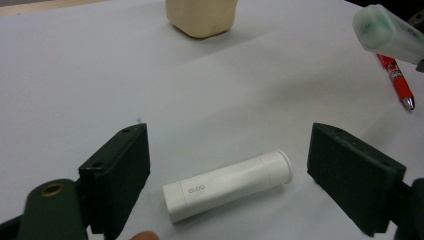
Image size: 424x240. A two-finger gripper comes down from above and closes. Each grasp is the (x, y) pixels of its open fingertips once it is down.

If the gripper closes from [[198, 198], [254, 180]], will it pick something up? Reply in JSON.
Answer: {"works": false, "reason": "too_narrow"}

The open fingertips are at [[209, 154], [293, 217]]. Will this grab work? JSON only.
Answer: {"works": true}

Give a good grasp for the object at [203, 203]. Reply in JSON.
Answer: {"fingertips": [[216, 163], [240, 219]]}

